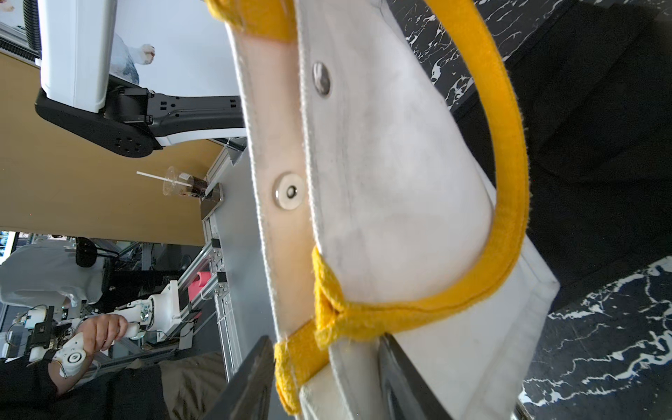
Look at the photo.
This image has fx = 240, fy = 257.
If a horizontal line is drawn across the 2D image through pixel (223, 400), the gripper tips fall above it.
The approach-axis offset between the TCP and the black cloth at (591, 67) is 0.248 metres.
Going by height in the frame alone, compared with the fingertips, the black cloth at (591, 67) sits higher.
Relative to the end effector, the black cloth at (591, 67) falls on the right.
